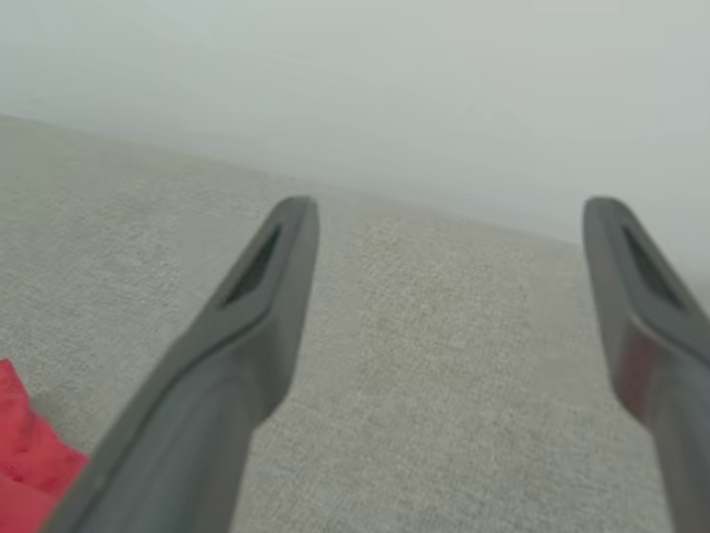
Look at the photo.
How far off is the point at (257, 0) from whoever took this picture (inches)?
It's about 25.3 in away.
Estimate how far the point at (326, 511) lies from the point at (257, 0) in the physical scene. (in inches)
About 20.3 in.
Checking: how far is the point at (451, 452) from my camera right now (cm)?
Estimated at 29.2 cm.
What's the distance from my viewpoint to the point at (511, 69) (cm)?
Roughly 55.4 cm.
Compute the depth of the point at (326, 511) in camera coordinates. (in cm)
27.3 cm, roughly.
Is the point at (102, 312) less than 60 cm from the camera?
Yes
